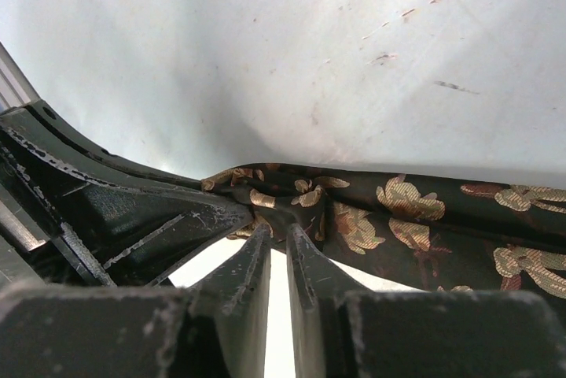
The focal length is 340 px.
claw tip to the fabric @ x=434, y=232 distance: 68 mm
